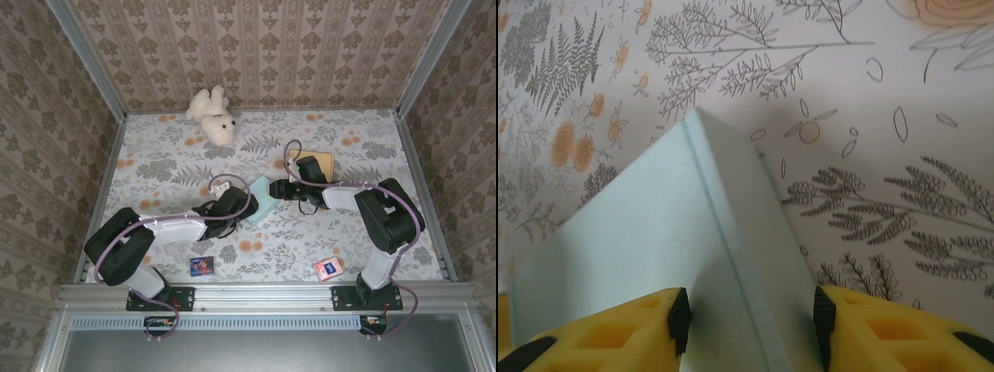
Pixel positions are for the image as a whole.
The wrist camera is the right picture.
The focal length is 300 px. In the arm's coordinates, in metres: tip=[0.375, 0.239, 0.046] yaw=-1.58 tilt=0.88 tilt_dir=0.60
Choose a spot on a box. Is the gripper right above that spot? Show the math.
Box: pixel (653, 248)
Where the gripper would land: (751, 301)
Offset right in the image ≈ -0.037 m
Offset up in the image ≈ 0.018 m
Image right, in the arm's axes = (cos(yaw), sin(yaw)) = (cos(-1.58), sin(-1.58)) = (-0.009, -1.000)
Image up, in the arm's axes = (-sin(yaw), cos(yaw)) = (1.000, -0.009)
Move = offset right · image right + offset up · image up = -0.037 · (-0.009, -1.000) + 0.018 · (1.000, -0.009) = (0.018, 0.037) m
New position = tip + move = (0.375, 0.239) + (0.018, 0.037) = (0.393, 0.276) m
Distance to move = √(0.018² + 0.037²) = 0.041 m
Lined up (within 0.02 m)? 0.041 ≥ 0.02, so no
